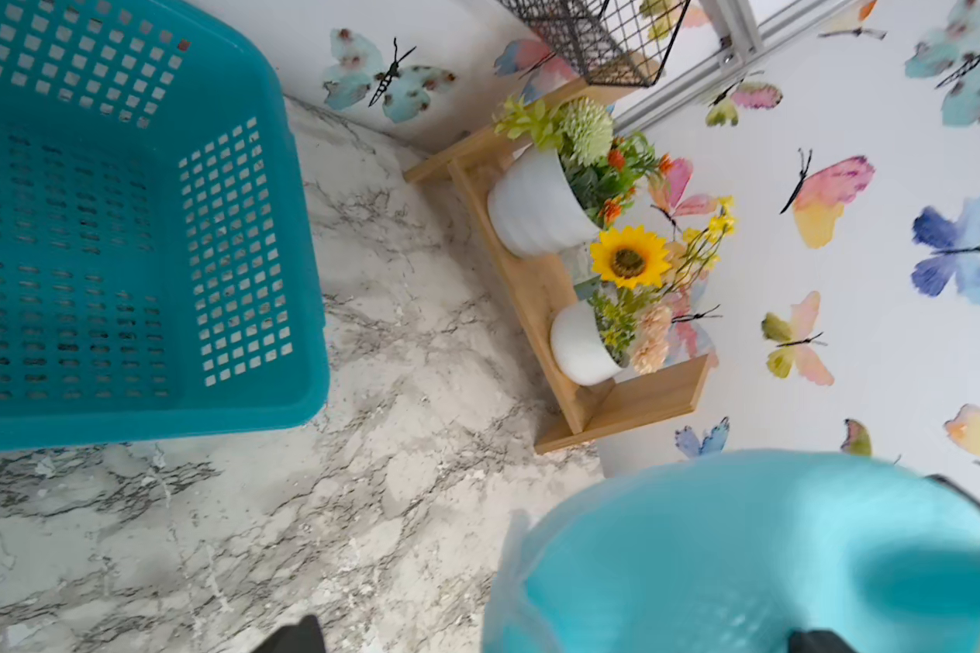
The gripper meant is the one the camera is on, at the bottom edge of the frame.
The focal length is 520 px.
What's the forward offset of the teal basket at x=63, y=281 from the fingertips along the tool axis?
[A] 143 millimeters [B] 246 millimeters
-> [B] 246 millimeters
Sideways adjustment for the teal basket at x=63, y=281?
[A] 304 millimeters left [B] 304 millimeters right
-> [A] 304 millimeters left
